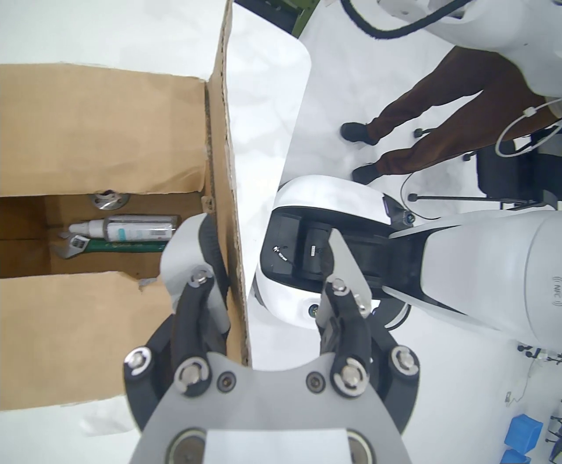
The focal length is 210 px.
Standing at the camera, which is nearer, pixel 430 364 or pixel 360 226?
pixel 360 226

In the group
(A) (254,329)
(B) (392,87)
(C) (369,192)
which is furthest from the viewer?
(B) (392,87)

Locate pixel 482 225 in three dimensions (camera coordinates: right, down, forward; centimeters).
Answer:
(39.2, -2.0, 36.7)

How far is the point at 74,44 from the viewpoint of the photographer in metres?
0.284

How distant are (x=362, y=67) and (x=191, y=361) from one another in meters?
1.755

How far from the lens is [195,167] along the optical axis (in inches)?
8.24

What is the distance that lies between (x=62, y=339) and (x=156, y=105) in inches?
8.95

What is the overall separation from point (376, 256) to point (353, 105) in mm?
1011

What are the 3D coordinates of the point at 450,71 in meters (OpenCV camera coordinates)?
(0.669, -0.615, 0.716)

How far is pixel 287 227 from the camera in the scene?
0.889 meters

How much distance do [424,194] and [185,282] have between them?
5.970ft

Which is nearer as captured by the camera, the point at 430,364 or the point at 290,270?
the point at 290,270

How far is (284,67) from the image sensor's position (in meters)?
0.398

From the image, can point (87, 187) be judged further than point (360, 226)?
No

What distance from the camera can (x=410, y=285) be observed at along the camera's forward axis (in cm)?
63.0

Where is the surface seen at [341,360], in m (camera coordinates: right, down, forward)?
(0.021, 0.038, 0.063)

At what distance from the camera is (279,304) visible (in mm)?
718

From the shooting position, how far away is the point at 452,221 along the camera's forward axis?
456 mm

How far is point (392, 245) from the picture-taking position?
78.5 centimetres

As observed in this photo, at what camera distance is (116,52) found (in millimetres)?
305

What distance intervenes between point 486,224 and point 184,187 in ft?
1.666

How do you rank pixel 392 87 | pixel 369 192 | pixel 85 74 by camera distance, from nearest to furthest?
pixel 85 74, pixel 369 192, pixel 392 87

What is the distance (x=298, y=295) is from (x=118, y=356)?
57.6 centimetres
